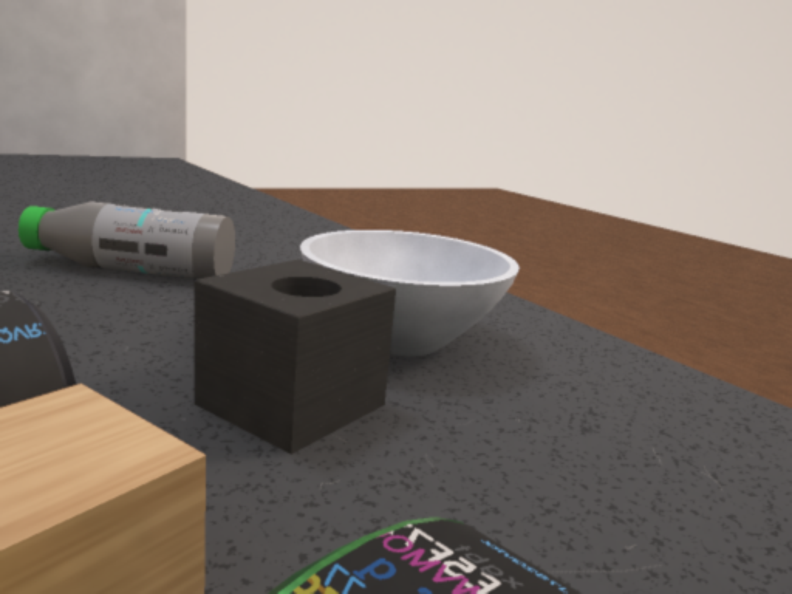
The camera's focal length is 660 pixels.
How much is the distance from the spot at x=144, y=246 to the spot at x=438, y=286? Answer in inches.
8.9 inches
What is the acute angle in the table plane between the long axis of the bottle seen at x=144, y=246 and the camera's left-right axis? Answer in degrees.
5°
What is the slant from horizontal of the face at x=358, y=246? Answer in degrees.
67°
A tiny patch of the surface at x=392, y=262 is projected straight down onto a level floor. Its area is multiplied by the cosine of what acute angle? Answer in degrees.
58°
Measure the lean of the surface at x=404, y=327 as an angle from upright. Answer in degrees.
38°
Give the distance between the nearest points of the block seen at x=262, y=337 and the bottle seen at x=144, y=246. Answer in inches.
5.3 inches
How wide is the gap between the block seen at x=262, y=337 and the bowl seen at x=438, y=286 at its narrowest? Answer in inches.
0.5 inches
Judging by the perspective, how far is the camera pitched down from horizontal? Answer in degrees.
17°
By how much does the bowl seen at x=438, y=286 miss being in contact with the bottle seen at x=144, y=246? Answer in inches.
3.3 inches
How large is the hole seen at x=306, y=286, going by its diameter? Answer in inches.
1.1 inches
